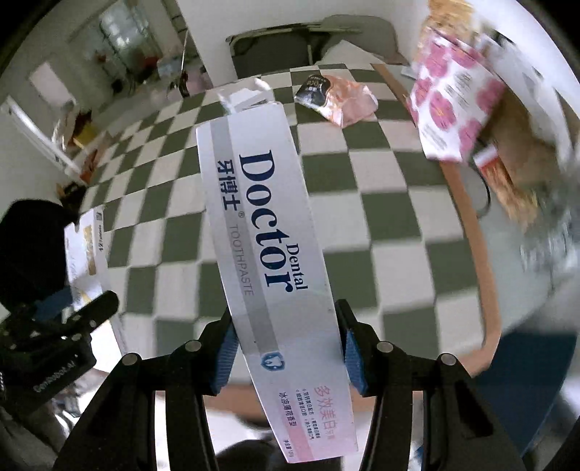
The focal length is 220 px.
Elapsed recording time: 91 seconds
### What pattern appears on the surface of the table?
A checkered pattern

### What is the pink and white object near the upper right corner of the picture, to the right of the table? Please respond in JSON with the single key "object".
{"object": "bag"}

### Which one is less deep in the scene, pixel (446, 278) or the long white Doctor toothpaste box near (265, 239)?
The long white Doctor toothpaste box near (265, 239)

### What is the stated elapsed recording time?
91 seconds

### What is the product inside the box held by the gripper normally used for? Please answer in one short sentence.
It is normally used for cleaning teeth.

